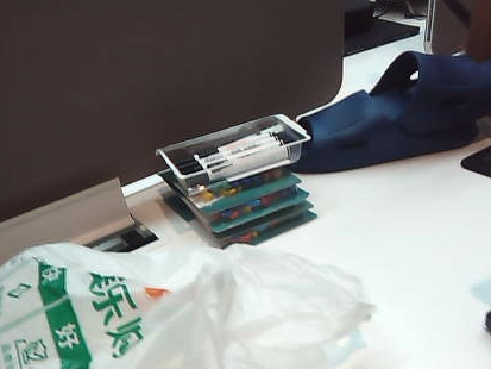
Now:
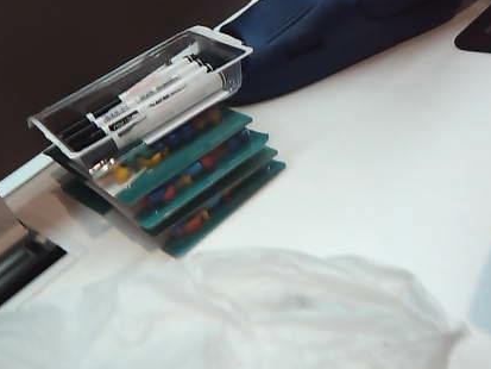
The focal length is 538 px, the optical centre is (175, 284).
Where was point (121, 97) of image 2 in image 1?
[219, 149]
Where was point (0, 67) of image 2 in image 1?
[146, 113]
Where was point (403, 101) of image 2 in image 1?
[409, 193]
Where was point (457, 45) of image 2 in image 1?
[462, 165]
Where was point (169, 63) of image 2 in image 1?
[257, 134]
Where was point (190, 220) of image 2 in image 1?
[244, 235]
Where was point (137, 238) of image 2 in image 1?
[206, 239]
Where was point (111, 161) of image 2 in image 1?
[202, 187]
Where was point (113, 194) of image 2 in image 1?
[199, 207]
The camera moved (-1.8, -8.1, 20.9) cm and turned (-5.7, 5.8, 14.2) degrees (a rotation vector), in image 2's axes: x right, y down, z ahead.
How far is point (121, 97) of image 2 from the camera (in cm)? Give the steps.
In image 1: (219, 149)
Lens distortion: small
Corrected for the turn = (219, 149) rotated by (5.7, -5.8, -14.2) degrees = (123, 91)
Disparity in y = 91 - 97 = -6 px, too small to triangulate
Estimated depth ≈ 46.5 cm
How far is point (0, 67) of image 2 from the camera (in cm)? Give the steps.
In image 1: (146, 113)
Lens distortion: small
Corrected for the turn = (146, 113) rotated by (5.7, -5.8, -14.2) degrees = (39, 69)
Disparity in x = 39 - 0 = 39 px
Pixels from centre = 39 - 175 = -136 px
Depth = (focal length * move right - pixels from centre * move ahead) / disparity = (538 * (-1.8) - (-136) * 20.9) / 39 = (-968.4 - (-2842.4)) / 39 = 1874 / 39 = 48.1 cm
